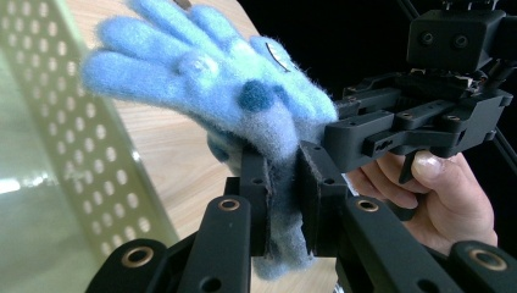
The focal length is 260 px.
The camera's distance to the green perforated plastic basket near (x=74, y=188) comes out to eighteen centimetres.
